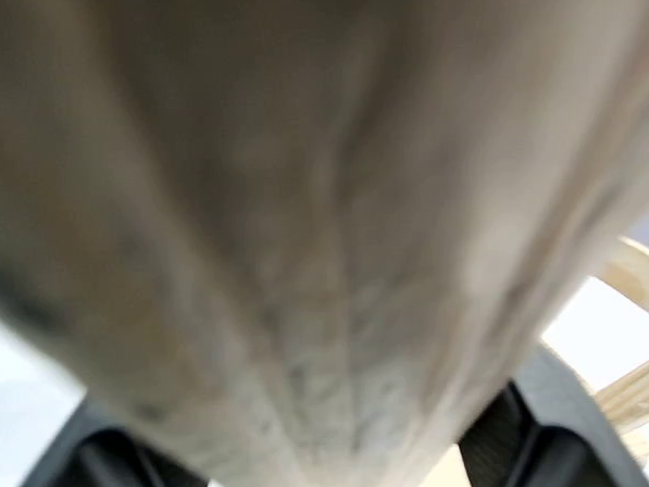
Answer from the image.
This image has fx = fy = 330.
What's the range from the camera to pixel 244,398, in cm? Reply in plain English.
Along the camera's viewing axis, pixel 244,398 is 5.9 cm out.

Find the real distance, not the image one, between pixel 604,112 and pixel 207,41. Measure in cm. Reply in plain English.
Going straight from pixel 604,112 to pixel 207,41 covers 7.3 cm.

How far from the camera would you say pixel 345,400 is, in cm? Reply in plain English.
Pixel 345,400 has a depth from the camera of 6.2 cm.

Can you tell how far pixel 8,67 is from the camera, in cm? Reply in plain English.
From the viewpoint of this photo, pixel 8,67 is 5.4 cm away.

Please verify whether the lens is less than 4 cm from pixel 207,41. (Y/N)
N

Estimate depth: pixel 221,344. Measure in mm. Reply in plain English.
Pixel 221,344 lies at roughly 57 mm from the camera.

